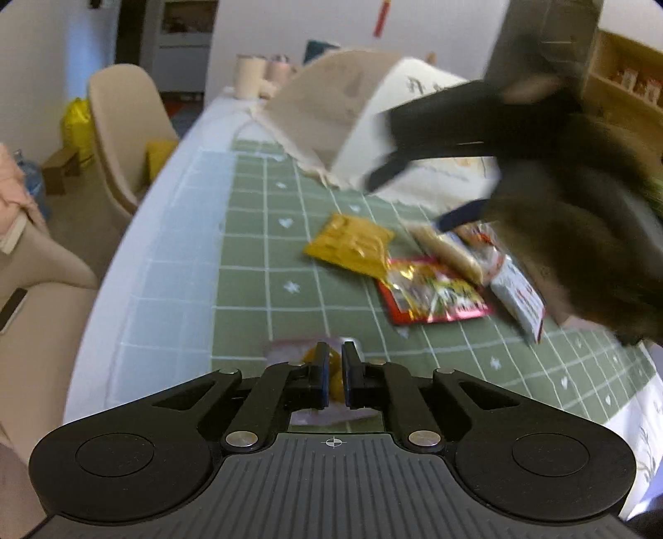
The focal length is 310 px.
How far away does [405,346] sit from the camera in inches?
10.41

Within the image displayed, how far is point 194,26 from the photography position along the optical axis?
8.193 feet

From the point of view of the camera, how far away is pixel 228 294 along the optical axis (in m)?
0.263

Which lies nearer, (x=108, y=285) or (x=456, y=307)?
(x=108, y=285)

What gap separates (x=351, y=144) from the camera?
464 millimetres

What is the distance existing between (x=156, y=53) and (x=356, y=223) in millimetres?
4097

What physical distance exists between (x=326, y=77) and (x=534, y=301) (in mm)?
619

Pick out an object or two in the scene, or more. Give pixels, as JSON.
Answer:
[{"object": "yellow-ball packet", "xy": [308, 353]}]

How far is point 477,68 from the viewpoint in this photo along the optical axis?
5.498 feet

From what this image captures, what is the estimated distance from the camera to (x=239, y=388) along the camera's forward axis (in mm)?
88

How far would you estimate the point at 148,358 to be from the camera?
0.197 m

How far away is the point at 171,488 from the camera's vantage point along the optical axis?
4.1 centimetres

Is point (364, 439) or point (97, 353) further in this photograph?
point (97, 353)

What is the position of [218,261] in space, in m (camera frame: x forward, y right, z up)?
(0.288, -0.111, 0.012)

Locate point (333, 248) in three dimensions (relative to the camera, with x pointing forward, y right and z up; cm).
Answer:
(31.3, 0.1, 2.5)

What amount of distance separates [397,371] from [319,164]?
445 millimetres

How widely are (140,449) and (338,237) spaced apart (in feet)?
0.947

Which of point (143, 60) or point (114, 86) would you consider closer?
point (114, 86)
